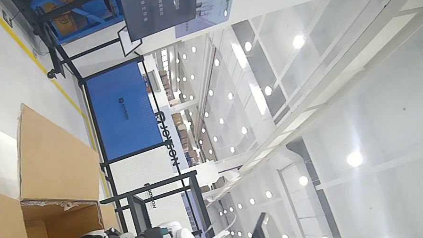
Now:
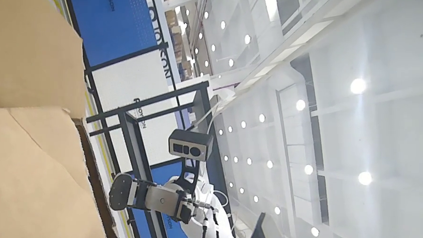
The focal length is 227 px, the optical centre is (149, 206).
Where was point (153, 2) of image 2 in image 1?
[157, 108]
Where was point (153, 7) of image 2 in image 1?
[159, 112]
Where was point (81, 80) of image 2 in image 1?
[95, 177]
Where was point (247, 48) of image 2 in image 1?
[245, 137]
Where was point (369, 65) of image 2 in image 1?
[360, 141]
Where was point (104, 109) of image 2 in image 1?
[119, 193]
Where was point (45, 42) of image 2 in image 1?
[73, 161]
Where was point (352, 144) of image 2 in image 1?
[363, 212]
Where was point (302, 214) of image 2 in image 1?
out of view
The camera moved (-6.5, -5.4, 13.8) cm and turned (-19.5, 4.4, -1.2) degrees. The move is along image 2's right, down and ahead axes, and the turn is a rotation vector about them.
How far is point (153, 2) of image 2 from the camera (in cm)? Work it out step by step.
Same point in image 1: (157, 108)
Lens distortion: too large to triangulate
Depth by eye ≈ 264.4 cm
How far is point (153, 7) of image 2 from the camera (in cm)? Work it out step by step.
Same point in image 1: (159, 112)
Lens distortion: too large to triangulate
Depth by eye ≈ 267.0 cm
